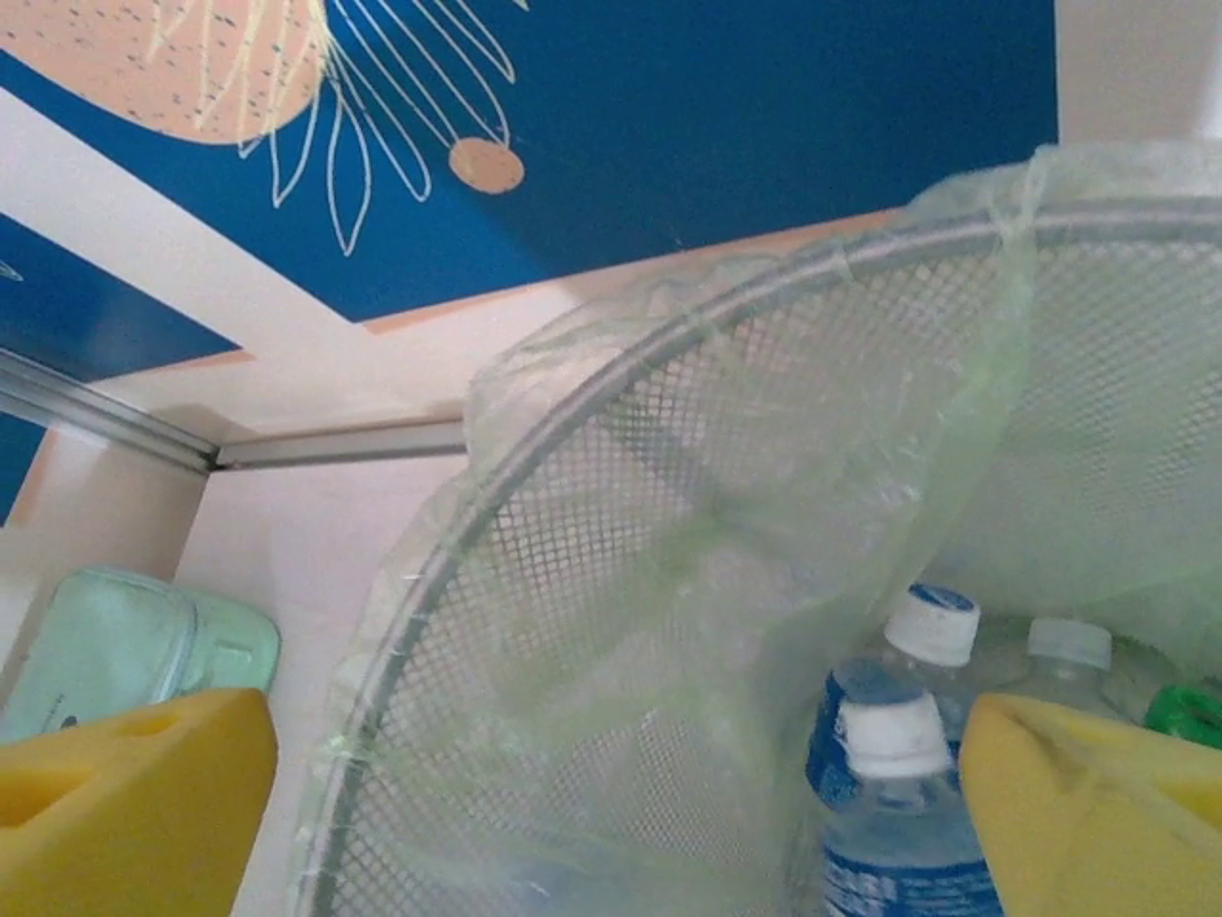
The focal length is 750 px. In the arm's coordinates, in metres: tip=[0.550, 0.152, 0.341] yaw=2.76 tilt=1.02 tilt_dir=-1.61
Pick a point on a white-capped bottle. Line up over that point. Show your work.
White-capped bottle: at (902, 849)
Spot straight below the gripper: (886, 792)
Offset right in the image ≈ 0.002 m
Offset up in the image ≈ -0.016 m
Image right, in the arm's axes = (cos(yaw), sin(yaw)) = (cos(2.76), sin(2.76)) = (-0.928, 0.372)
Image up, in the arm's axes = (-sin(yaw), cos(yaw)) = (-0.372, -0.928)
Move = offset right × image right + offset up × image up = 0.002 × (-0.928, 0.372) + (-0.016) × (-0.372, -0.928) = (0.004, 0.016) m
New position = tip + move = (0.550, 0.152) + (0.004, 0.016) = (0.554, 0.168) m
Distance to move = √(0.004² + 0.016²) = 0.016 m
Lined up to begin with (within 0.02 m)? 0.016 < 0.02, so yes
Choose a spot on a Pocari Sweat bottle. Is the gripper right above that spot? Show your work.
Pocari Sweat bottle: at (930, 625)
Spot straight below the gripper: (886, 792)
Offset right in the image ≈ 0.017 m
Offset up in the image ≈ 0.059 m
Image right, in the arm's axes = (cos(yaw), sin(yaw)) = (cos(2.76), sin(2.76)) = (-0.928, 0.372)
Image up, in the arm's axes = (-sin(yaw), cos(yaw)) = (-0.372, -0.928)
Move = offset right × image right + offset up × image up = 0.017 × (-0.928, 0.372) + 0.059 × (-0.372, -0.928) = (-0.038, -0.048) m
New position = tip + move = (0.550, 0.152) + (-0.038, -0.048) = (0.512, 0.104) m
Distance to move = √((-0.038)² + (-0.048)²) = 0.061 m
Lined up (within 0.02 m)? 0.061 ≥ 0.02, so no
